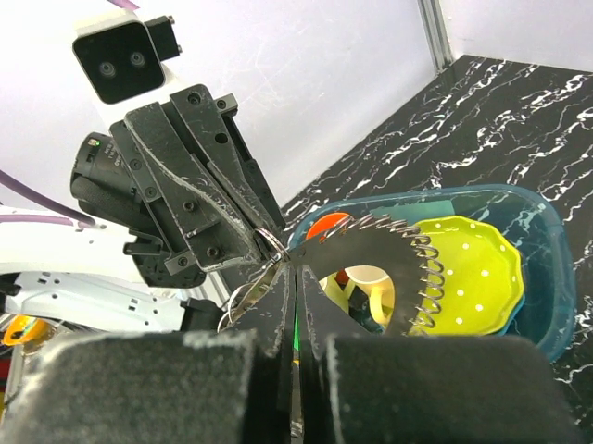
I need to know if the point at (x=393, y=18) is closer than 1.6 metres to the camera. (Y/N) Y.
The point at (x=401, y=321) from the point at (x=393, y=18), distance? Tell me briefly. 0.780 metres
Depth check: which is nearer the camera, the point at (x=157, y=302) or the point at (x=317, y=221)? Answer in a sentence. The point at (x=157, y=302) sits closer.
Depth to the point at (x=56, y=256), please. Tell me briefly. Estimated at 0.346 metres.
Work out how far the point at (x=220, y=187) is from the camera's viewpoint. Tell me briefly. Close to 0.175 metres.
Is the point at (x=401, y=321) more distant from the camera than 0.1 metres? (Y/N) Y.
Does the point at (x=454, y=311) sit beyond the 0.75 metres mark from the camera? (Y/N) N.
